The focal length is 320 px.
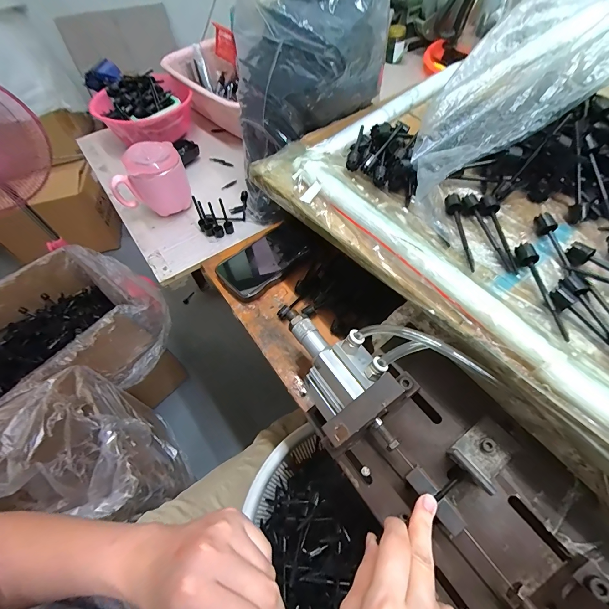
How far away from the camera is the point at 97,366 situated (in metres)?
0.786

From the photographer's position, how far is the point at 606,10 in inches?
11.14

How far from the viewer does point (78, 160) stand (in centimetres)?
127.4

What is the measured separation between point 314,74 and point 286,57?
0.145ft

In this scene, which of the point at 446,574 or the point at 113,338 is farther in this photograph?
the point at 113,338

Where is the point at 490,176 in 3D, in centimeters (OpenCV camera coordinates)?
(19.5, -13.5, 34.1)

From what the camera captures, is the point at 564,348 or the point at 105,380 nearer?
the point at 564,348

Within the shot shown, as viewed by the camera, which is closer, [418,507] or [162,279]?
[418,507]

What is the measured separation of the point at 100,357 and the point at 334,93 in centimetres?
76.3

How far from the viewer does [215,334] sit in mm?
1400

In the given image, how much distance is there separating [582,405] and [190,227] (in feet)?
1.705

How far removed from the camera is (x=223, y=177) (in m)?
0.592

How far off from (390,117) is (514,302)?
0.909 ft

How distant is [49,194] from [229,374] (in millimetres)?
1000

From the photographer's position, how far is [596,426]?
20.1 centimetres

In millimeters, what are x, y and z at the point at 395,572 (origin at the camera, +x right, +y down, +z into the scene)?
(54, 160, 193)

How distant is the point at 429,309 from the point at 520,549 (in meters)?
0.196

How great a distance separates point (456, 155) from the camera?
27.9 centimetres

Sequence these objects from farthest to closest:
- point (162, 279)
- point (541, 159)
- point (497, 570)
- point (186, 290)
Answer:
point (186, 290)
point (162, 279)
point (541, 159)
point (497, 570)

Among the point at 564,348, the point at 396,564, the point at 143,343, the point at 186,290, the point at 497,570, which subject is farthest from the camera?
the point at 186,290

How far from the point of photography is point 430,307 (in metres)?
0.258

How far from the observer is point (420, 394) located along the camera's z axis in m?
0.310

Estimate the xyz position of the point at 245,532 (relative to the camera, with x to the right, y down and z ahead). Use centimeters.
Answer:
(-4.2, 16.5, 23.5)
